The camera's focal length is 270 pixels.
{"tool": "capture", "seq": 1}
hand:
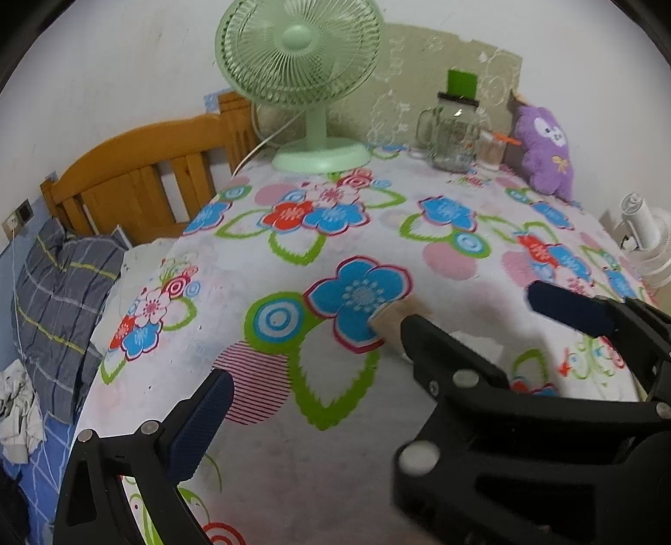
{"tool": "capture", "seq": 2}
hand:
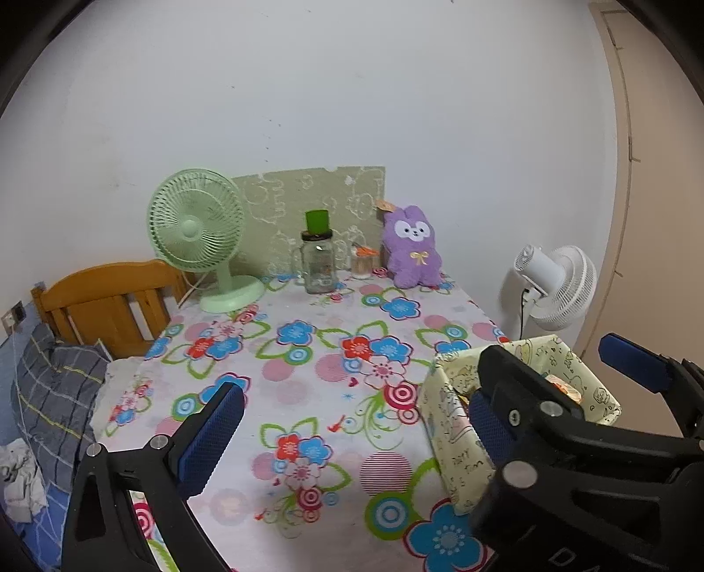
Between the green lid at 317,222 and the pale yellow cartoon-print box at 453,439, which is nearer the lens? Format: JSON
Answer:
{"value": "pale yellow cartoon-print box"}
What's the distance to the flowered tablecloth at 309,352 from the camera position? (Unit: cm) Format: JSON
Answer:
{"value_cm": 44.3}
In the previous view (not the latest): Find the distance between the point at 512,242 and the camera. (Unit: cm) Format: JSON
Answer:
{"value_cm": 26.0}
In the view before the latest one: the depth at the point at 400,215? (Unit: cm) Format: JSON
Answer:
{"value_cm": 29.4}
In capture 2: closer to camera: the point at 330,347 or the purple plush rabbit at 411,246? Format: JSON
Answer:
{"value": "point at 330,347"}
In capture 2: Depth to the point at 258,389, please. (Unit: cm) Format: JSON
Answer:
{"value_cm": 37.0}
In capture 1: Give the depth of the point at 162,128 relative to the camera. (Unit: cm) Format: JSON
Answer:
{"value_cm": 46.1}
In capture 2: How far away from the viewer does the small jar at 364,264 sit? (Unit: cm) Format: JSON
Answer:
{"value_cm": 67.3}
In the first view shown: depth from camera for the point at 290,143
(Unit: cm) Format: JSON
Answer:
{"value_cm": 46.2}
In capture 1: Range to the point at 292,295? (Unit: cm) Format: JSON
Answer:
{"value_cm": 20.6}
